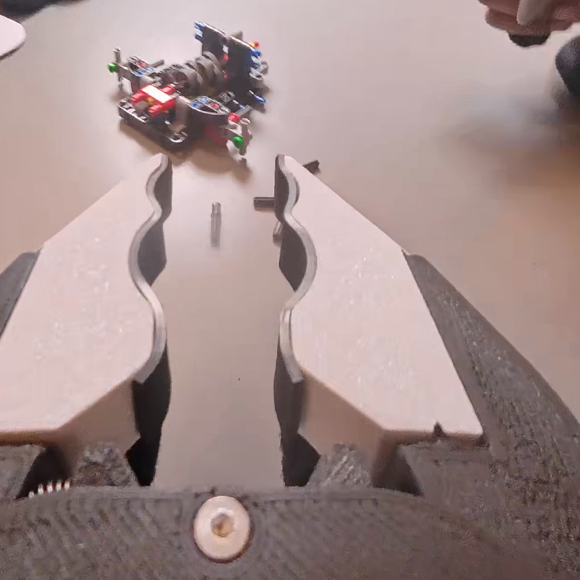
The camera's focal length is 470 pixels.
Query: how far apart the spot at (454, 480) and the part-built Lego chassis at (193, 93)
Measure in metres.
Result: ~0.273 m
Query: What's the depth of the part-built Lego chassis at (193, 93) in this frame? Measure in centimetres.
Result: ~28.0 cm
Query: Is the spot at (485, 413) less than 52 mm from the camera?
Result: No
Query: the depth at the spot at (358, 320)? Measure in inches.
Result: ~3.3 in
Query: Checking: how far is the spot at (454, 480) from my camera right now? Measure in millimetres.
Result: ~67 mm
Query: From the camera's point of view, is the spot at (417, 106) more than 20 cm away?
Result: Yes
